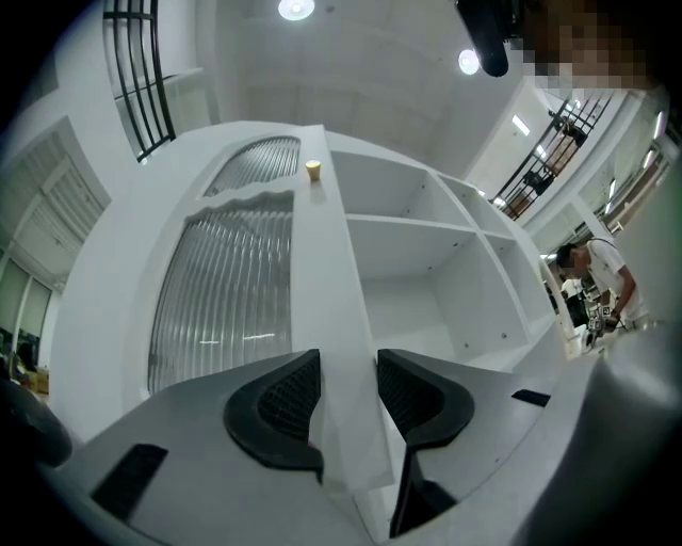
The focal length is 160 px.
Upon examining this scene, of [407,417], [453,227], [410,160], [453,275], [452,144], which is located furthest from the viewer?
[452,144]

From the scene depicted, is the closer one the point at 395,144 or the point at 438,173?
the point at 438,173

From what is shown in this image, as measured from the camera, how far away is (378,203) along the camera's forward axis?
602 millimetres

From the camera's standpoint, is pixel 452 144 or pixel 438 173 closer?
pixel 438 173

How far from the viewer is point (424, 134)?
3.073 meters

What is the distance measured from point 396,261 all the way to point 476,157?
16.792ft

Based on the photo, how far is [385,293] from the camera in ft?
1.584

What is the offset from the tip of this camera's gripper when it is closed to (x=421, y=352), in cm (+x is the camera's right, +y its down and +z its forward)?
(21.2, 17.7, 29.9)

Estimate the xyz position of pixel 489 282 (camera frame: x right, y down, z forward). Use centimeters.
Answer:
(36.4, 2.4, 32.4)

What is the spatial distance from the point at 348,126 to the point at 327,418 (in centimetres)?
470.5

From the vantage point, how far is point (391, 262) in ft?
1.406

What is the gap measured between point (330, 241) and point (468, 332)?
0.488 m

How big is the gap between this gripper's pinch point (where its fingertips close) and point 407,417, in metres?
0.057

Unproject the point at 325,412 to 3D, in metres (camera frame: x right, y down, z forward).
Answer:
(-0.013, 0.093, 0.086)

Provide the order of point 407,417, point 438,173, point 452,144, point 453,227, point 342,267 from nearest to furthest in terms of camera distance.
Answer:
point 407,417 → point 342,267 → point 453,227 → point 438,173 → point 452,144

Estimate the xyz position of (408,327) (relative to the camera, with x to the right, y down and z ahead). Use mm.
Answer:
(188, 163, 441)

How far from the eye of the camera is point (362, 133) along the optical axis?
10.632 feet

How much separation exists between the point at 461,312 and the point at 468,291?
6.9cm

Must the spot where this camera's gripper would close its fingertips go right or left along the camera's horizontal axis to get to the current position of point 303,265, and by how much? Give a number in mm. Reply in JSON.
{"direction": "left", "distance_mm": 40}

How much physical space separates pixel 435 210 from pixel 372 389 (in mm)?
574

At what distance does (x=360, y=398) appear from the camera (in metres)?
0.092

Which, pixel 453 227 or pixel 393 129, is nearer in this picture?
pixel 453 227

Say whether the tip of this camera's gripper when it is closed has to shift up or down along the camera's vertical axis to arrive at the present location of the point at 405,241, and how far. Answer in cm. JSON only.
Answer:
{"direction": "up", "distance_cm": 12.4}

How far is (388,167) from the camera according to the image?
0.479 meters

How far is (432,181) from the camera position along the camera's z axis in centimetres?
48.5

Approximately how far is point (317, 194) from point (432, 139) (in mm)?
4971

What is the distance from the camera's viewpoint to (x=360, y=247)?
0.347 metres
